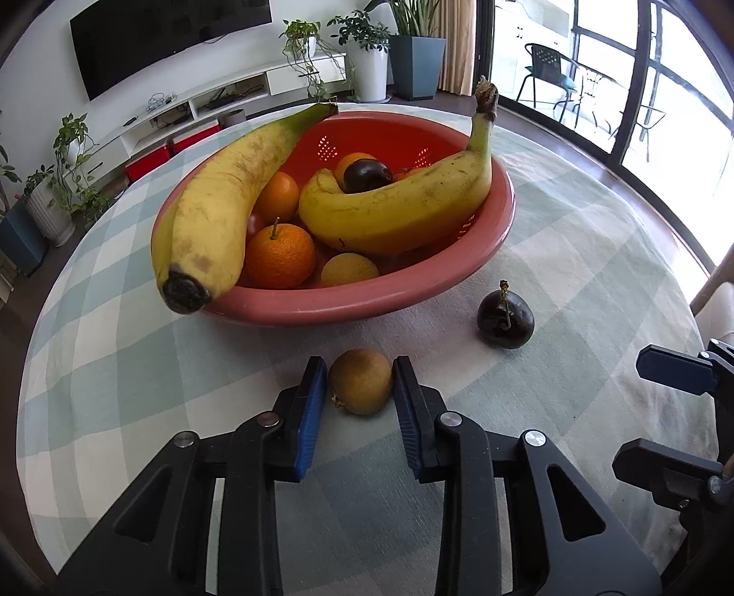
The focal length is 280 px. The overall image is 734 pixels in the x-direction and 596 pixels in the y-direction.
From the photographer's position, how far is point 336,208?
0.130 m

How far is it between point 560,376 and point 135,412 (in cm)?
21.9

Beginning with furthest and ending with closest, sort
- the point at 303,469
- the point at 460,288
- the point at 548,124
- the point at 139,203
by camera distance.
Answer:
the point at 548,124
the point at 139,203
the point at 460,288
the point at 303,469

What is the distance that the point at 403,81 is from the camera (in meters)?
1.647

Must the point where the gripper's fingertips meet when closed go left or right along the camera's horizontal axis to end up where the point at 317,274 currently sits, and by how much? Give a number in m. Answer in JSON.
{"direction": "left", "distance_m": 0.019}

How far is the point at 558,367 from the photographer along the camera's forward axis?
111mm

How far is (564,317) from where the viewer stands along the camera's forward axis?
0.127m

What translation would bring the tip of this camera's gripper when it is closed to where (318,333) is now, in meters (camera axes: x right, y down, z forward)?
(-0.018, -0.016, 0.003)

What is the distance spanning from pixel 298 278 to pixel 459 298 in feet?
0.264

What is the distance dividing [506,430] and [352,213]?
11.7 centimetres

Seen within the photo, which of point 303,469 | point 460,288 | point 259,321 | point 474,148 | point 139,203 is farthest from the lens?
point 139,203

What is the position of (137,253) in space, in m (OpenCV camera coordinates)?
(-0.183, -0.034, 0.183)

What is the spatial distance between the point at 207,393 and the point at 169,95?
211.0 cm

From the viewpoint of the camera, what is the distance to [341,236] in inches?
4.98

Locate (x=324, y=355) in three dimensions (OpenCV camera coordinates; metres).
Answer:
(-0.015, 0.028, 0.126)

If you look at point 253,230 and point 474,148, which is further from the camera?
point 253,230

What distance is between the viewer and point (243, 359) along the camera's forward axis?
0.127 metres

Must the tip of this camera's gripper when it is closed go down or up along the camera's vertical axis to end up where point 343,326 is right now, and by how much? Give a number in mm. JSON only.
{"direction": "up", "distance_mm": 19}

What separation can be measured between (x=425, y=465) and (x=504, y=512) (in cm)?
6.3

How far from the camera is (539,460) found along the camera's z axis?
5.3cm

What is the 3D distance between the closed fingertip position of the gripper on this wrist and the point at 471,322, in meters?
0.060

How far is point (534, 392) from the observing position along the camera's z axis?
0.106m

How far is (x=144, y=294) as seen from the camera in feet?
0.509

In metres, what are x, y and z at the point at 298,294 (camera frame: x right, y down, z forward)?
(-0.019, 0.000, 0.089)

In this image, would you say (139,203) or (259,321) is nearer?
(259,321)

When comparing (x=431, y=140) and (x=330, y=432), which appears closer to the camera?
(x=330, y=432)

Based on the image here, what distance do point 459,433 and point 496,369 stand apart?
0.060m
